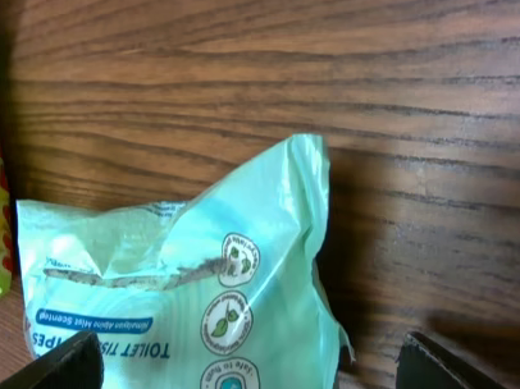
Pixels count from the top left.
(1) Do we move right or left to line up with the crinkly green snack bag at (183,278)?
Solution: left
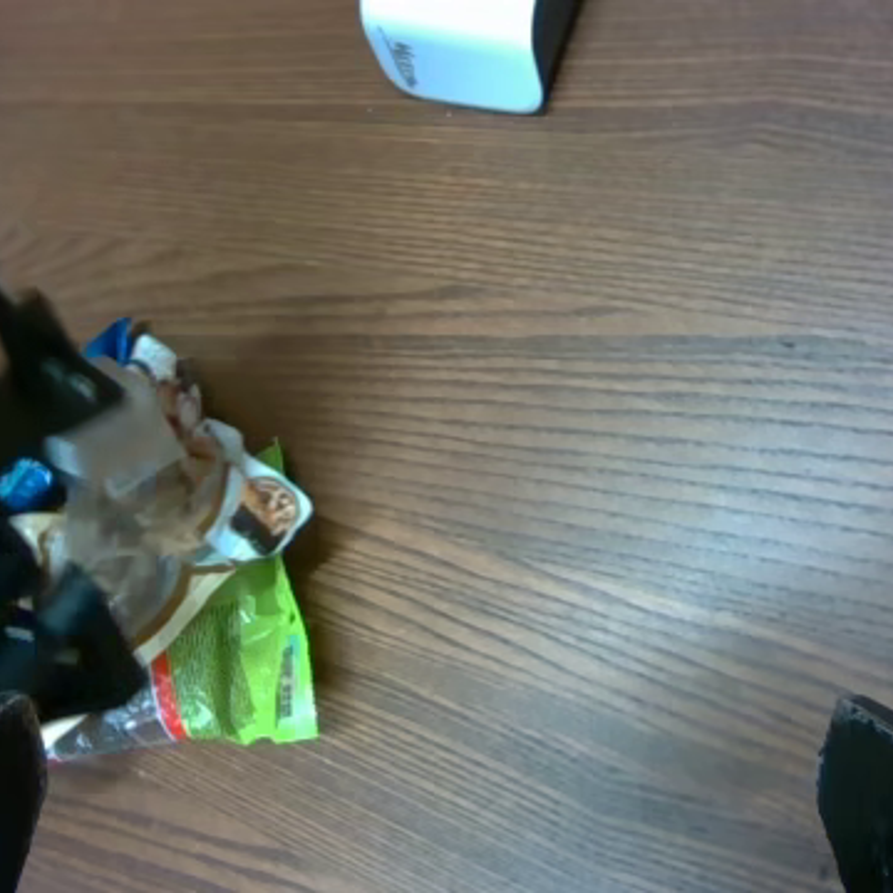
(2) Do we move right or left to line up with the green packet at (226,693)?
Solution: left
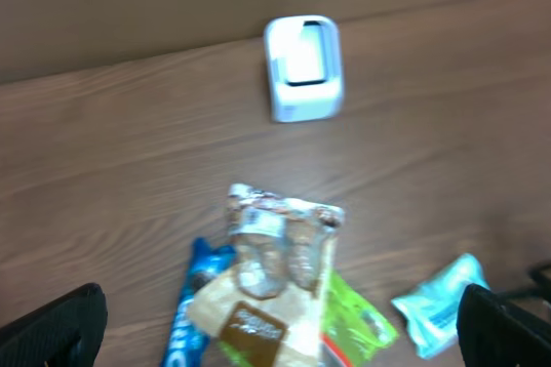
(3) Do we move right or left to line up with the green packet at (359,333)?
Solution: right
